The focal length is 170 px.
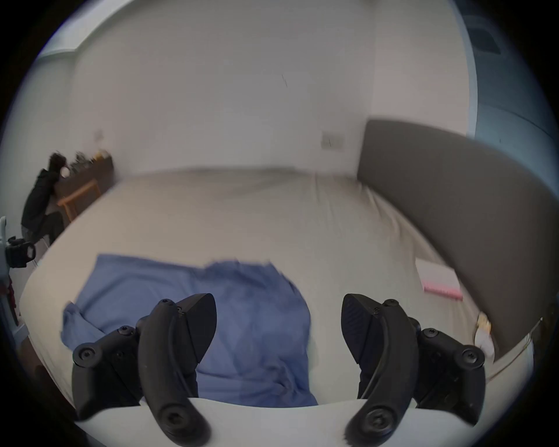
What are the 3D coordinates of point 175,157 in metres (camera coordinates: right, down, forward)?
(-0.827, -0.528, 1.075)

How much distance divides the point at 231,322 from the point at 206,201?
57.7 cm

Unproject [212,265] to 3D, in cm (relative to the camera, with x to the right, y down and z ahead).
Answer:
(-17.1, 10.6, 38.8)

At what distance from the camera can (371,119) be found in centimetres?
93.4

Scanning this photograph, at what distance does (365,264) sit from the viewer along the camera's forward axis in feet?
1.53

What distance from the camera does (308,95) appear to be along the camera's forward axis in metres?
0.92

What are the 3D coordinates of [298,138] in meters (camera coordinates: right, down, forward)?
(0.140, -0.622, 1.099)

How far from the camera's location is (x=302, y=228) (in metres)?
0.60

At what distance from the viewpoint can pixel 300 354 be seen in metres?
0.26

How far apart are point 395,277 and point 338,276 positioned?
204mm

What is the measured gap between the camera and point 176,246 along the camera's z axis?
0.47 metres

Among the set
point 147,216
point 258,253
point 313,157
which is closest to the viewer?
point 258,253

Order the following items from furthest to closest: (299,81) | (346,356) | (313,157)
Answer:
(313,157) > (299,81) > (346,356)

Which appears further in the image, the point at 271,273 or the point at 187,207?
the point at 187,207

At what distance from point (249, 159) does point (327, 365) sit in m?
1.24

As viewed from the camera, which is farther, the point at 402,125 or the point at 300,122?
the point at 300,122

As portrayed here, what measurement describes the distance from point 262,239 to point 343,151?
1.05 m

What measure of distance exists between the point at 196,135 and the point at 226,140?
0.24 m

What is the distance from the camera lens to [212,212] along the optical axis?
0.65 metres

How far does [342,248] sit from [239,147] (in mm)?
1000

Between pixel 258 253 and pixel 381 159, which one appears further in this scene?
pixel 381 159

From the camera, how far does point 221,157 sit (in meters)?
1.13

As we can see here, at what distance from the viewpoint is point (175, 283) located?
35.8cm
